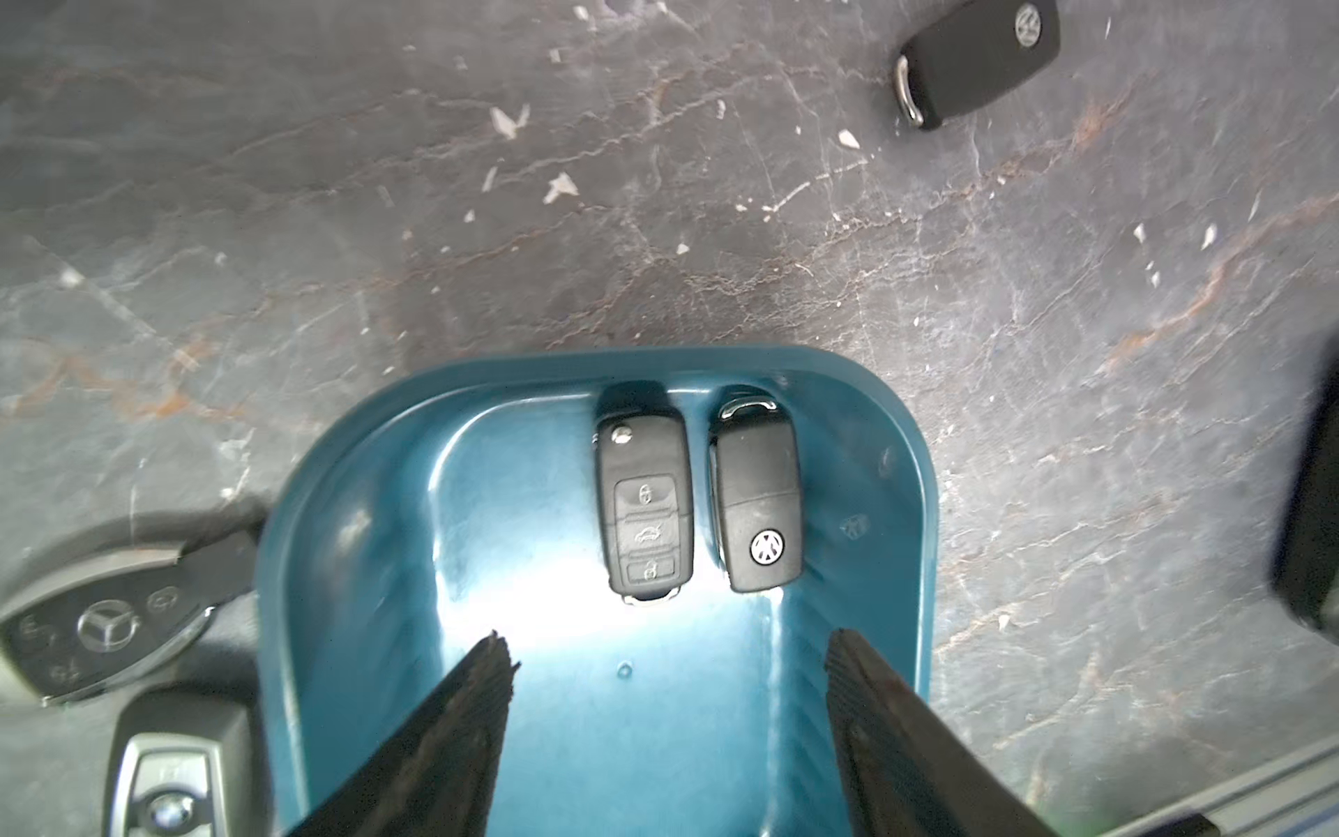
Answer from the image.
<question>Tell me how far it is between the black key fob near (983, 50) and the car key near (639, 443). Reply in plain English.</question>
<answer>~7.2 inches</answer>
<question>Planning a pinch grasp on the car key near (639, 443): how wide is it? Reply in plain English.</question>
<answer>Somewhere near 1.2 inches.</answer>
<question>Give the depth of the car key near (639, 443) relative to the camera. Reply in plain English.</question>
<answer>Around 6.1 inches.</answer>
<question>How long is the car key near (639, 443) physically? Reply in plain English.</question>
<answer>About 2.5 inches, I think.</answer>
